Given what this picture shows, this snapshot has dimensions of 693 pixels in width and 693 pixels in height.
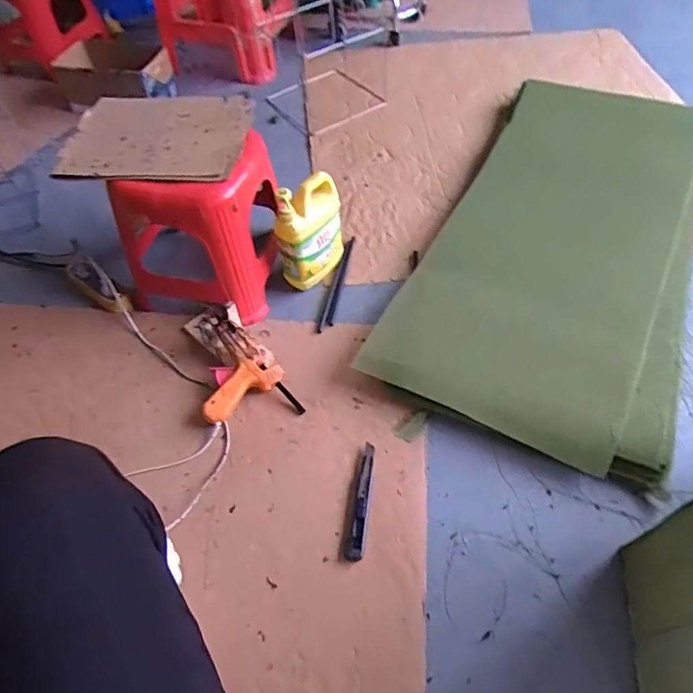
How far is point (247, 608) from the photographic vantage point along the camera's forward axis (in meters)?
0.750

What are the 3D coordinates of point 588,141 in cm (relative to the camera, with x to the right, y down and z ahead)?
(66.5, -56.3, 143.1)

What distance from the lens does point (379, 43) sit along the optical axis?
172.1 centimetres

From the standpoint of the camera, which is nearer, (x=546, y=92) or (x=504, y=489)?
(x=504, y=489)

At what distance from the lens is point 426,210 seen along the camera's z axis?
4.222ft

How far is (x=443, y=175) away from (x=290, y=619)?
111.8 cm

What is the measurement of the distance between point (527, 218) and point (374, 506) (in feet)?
3.434

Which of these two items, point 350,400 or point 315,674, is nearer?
point 315,674

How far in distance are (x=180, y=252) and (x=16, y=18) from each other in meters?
1.068

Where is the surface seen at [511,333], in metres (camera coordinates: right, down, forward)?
(0.310, -0.023, 0.968)

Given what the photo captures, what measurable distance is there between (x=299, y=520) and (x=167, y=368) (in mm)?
411

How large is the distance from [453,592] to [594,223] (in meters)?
1.229

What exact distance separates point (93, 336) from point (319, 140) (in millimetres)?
871

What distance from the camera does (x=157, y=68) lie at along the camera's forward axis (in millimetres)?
1616

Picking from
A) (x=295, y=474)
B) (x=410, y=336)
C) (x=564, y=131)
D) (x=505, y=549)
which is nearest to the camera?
(x=505, y=549)

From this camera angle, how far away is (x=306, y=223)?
102.1 cm

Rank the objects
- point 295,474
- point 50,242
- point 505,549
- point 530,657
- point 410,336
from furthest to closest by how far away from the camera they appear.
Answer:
point 50,242, point 410,336, point 295,474, point 505,549, point 530,657

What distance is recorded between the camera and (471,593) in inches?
29.30

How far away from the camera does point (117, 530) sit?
42.3 centimetres

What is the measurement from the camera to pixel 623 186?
57.68 inches

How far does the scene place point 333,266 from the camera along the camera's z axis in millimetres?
1169

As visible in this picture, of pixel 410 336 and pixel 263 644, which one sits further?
pixel 410 336

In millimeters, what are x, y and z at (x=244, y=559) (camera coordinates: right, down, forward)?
(-159, 330, 793)
